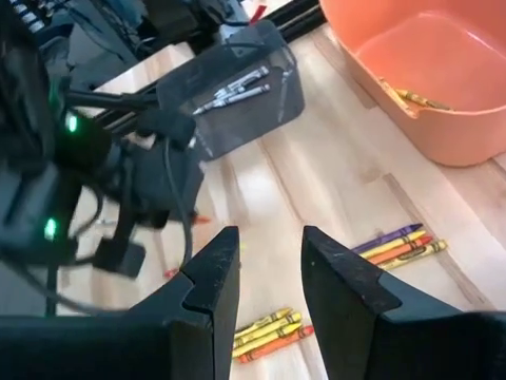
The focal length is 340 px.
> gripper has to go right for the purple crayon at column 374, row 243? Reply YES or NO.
YES
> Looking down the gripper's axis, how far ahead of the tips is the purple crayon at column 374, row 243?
roughly 22.6 centimetres
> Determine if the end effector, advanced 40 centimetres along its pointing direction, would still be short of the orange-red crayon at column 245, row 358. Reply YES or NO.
NO
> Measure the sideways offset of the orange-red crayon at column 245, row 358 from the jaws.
left: 1.0 centimetres
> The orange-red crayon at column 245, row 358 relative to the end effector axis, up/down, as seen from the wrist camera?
down: 23.9 centimetres
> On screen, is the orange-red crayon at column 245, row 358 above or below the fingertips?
below
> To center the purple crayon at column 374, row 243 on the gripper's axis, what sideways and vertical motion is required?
right: 12.8 centimetres; down: 12.8 centimetres
